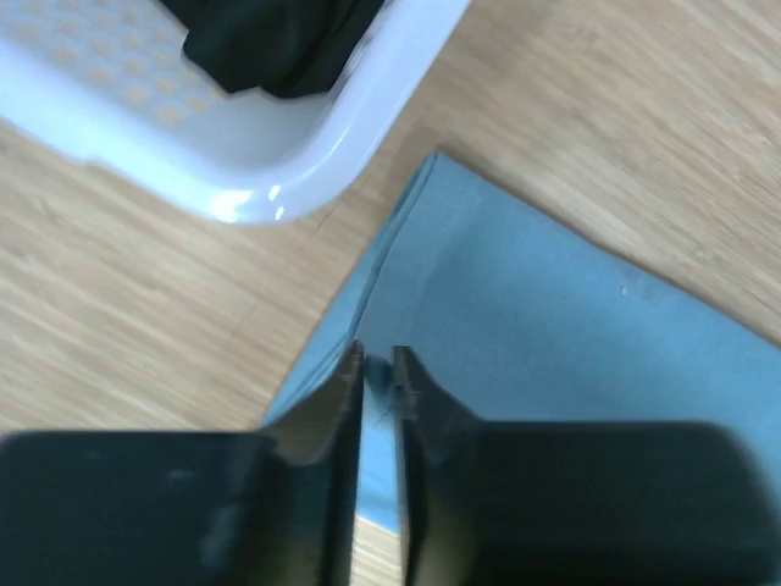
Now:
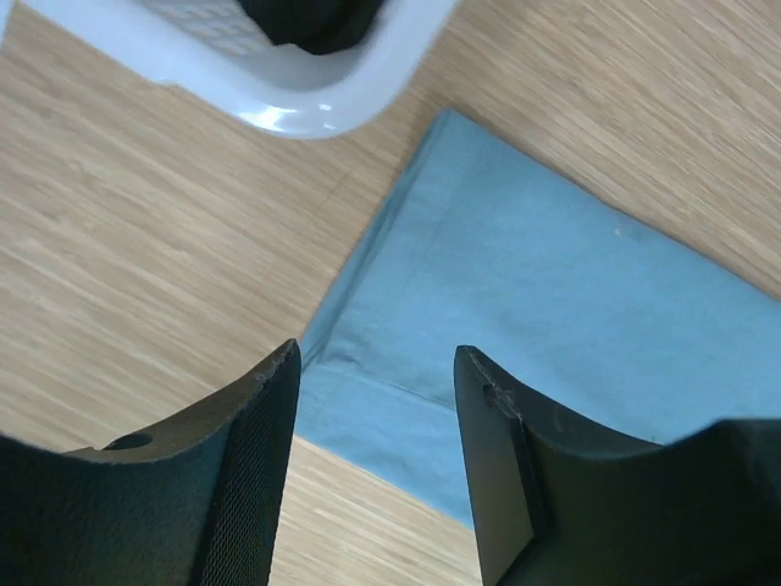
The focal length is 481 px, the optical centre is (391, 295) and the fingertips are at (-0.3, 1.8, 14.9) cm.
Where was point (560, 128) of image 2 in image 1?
[565, 166]
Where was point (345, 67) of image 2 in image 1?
[307, 132]
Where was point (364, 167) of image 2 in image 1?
[347, 206]
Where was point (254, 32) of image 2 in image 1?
[201, 83]
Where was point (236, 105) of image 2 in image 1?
[173, 187]
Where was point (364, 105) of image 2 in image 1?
[323, 187]
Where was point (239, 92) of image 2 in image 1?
[179, 172]
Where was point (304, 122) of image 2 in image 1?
[260, 206]
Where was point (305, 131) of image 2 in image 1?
[262, 216]
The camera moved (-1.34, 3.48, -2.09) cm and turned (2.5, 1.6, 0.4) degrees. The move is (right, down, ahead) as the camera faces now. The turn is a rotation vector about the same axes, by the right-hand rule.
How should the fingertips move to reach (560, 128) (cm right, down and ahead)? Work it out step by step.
In image 1: (565, 166)
Lens distortion: small
Without the rotation = (565, 166) rotated by (-2.5, -1.6, -0.4) degrees = (547, 188)
Parallax in y = 188 - 128 = 60 px
Pixels from centre = 188 - 295 = -107 px
Depth = (focal length * move down - pixels from centre * move ahead) / parallax = (481 * 3.48 - (-107) * (-2.09)) / 60 = (1673.88 - 223.63) / 60 = 1450.25 / 60 = 24.2 cm
Right of the camera = (x - centre x) * depth / focal length = (560 - 391) * 24.2 / 481 = 8.5 cm
Down from the camera = (y - centre y) * depth / focal length = (128 - 295) * 24.2 / 481 = -8.4 cm
Offset = (right, down, depth) - fingertips = (8.5, -8.4, 24.2) - (-0.3, 1.8, 14.9) = (8.8, -10.2, 9.3) cm
If I closed now, would that point be between the fingertips? no
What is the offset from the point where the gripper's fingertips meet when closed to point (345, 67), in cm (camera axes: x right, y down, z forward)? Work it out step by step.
In image 1: (307, 132)
Lens distortion: small
Without the rotation = (307, 132) rotated by (-2.5, -1.6, -0.4) degrees = (293, 155)
Parallax in y = 155 - 67 = 88 px
Pixels from centre = 155 - 295 = -140 px
Depth = (focal length * move down - pixels from centre * move ahead) / parallax = (481 * 3.48 - (-140) * (-2.09)) / 88 = (1673.88 - 292.6) / 88 = 1381.28 / 88 = 15.7 cm
Right of the camera = (x - centre x) * depth / focal length = (345 - 391) * 15.7 / 481 = -1.5 cm
Down from the camera = (y - centre y) * depth / focal length = (67 - 295) * 15.7 / 481 = -7.4 cm
Offset = (right, down, depth) - fingertips = (-1.5, -7.4, 15.7) - (-0.3, 1.8, 14.9) = (-1.2, -9.2, 0.8) cm
If I closed now, would that point be between the fingertips? no
